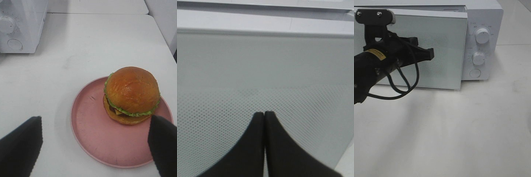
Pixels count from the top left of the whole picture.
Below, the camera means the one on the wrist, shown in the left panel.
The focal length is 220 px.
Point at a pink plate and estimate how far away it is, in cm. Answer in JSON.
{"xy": [99, 140], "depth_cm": 35.7}
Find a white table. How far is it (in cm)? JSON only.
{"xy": [89, 48], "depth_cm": 53.5}
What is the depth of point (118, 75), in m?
0.337
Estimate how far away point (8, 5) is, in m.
0.402
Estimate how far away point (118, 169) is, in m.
0.329
